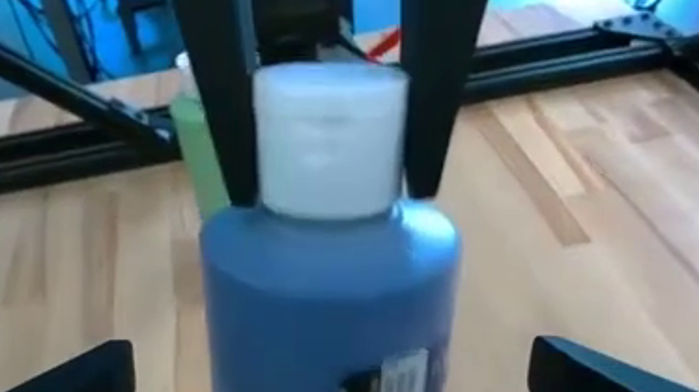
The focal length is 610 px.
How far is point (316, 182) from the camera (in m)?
0.098
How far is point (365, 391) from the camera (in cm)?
10.2
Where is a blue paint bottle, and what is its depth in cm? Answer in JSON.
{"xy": [328, 262], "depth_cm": 9.8}
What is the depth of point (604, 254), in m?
0.428
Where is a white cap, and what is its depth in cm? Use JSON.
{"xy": [328, 105], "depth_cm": 9.3}
